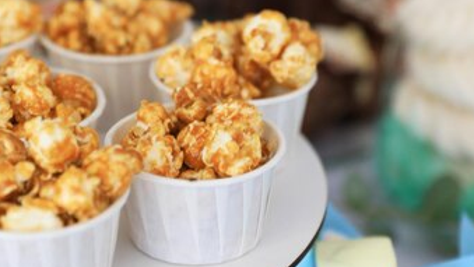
Measured from the camera, is the surface at (406,186) farther than the white paper cup located at (199,210)? (yes/no)
Yes.
depth of the surface at (306,225)
Answer in a sentence.
The estimated depth of the surface at (306,225) from the camera is 70.1cm.
What distance is the surface at (369,178) from the camera at? Tell me briefly.
The surface at (369,178) appears at a camera distance of 99.1cm.
Give the 3D distance separating the white paper cup located at (199,210) and the surface at (306,225). Answer in a sentence.
The actual distance between the white paper cup located at (199,210) and the surface at (306,225) is close to 5.7cm.
Give the depth of the surface at (221,228) relative to the camera. Answer in a sentence.
The z-distance from the camera to the surface at (221,228) is 66.9cm.
